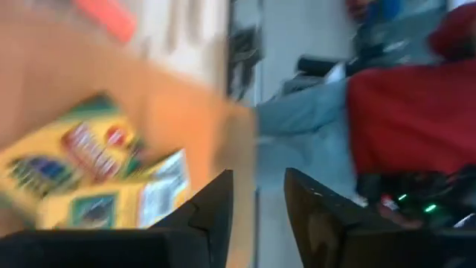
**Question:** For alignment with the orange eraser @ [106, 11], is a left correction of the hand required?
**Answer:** yes

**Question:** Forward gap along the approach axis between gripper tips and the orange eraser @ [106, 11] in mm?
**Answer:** The forward offset of the orange eraser @ [106, 11] from the gripper's fingertips along the gripper's axis is 143 mm.

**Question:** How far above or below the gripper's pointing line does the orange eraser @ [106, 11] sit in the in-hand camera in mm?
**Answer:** The TCP, moving up or down in the tool frame to center on the orange eraser @ [106, 11], needs to go 88 mm up.

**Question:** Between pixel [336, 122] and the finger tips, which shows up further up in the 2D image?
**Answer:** In the 2D image, pixel [336, 122] appears further up.

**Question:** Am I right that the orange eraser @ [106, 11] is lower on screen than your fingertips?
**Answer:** No.

